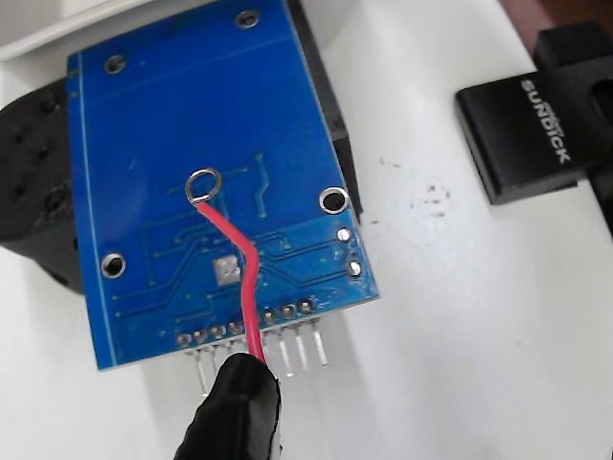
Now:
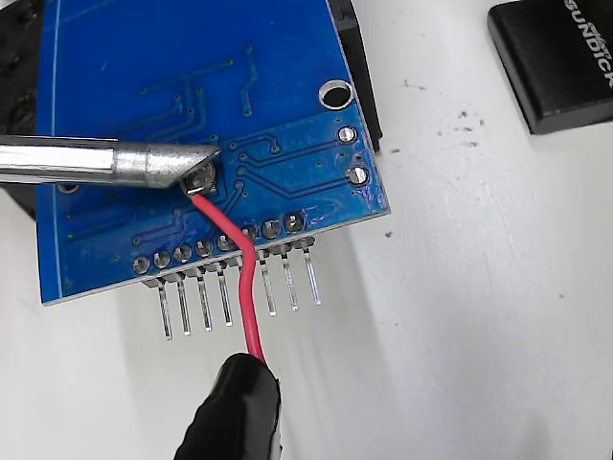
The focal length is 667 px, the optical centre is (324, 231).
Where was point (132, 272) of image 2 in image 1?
[176, 345]
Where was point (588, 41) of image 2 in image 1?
[543, 121]
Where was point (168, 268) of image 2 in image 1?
[206, 343]
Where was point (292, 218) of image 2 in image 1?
[304, 303]
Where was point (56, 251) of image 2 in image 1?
[107, 327]
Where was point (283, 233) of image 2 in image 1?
[297, 315]
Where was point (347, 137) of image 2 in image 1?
[344, 237]
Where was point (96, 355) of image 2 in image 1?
[122, 400]
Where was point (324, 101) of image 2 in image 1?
[324, 204]
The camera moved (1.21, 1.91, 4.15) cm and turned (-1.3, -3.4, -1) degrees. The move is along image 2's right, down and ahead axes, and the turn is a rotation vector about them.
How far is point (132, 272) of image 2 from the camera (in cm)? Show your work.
Match in image 1: (176, 345)
Lens distortion: too large to triangulate
Depth ≈ 15.0 cm
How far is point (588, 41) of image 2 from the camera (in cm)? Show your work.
Match in image 1: (543, 121)
Lens distortion: too large to triangulate
Depth ≈ 22.2 cm
